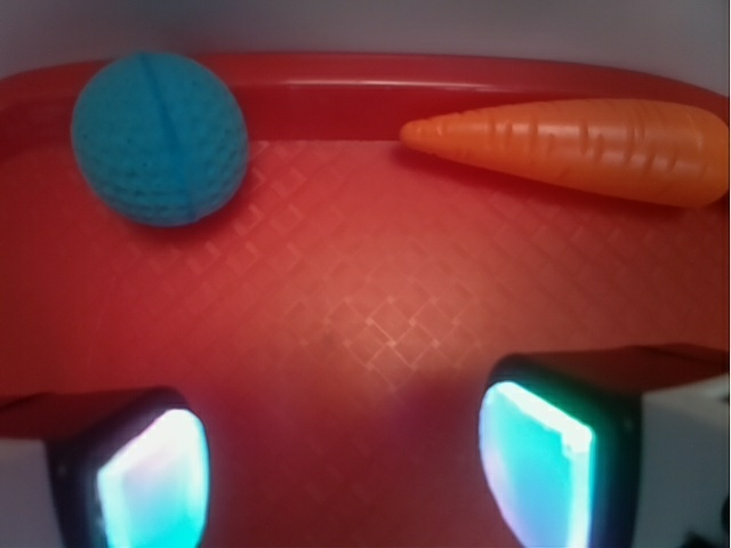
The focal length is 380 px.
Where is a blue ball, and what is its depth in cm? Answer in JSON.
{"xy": [161, 142], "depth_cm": 8.1}
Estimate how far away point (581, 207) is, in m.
0.11
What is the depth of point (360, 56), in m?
0.11
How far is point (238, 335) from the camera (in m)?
0.10
